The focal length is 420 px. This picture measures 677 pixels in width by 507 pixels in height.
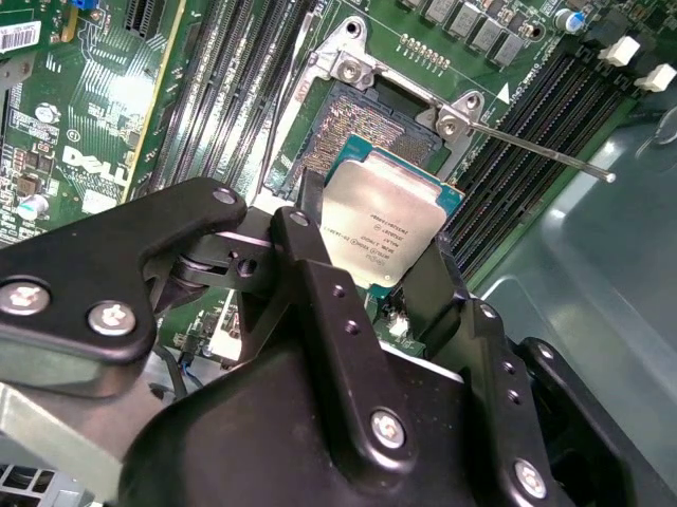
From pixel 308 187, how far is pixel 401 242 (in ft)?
0.13

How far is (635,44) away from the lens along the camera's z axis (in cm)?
14.4

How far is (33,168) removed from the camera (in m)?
0.17

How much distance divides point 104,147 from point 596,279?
207mm

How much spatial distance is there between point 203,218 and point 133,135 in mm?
102

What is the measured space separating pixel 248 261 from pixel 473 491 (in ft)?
0.23

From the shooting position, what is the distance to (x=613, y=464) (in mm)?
85

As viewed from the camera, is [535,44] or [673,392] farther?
[535,44]

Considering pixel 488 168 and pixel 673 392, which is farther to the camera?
pixel 488 168

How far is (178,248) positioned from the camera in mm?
89

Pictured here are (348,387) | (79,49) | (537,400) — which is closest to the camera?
(348,387)

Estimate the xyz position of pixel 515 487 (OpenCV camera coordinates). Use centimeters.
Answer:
(2.8, 3.7, 6.5)

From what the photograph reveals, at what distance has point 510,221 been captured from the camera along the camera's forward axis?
198 millimetres

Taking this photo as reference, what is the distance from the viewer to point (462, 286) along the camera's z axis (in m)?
0.13

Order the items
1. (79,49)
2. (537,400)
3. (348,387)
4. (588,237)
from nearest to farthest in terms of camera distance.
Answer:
(348,387) → (537,400) → (79,49) → (588,237)

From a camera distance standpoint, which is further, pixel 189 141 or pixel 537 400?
pixel 189 141

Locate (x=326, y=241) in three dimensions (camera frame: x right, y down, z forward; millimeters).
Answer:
(-4, -3, 146)

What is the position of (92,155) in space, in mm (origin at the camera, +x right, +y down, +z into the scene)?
(-103, -40, 175)

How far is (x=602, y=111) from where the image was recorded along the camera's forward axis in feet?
0.56

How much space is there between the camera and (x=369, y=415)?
0.06 m

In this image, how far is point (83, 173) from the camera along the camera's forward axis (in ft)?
0.59

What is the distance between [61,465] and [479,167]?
6.76 inches

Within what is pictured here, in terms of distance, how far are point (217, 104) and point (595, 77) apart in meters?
0.15
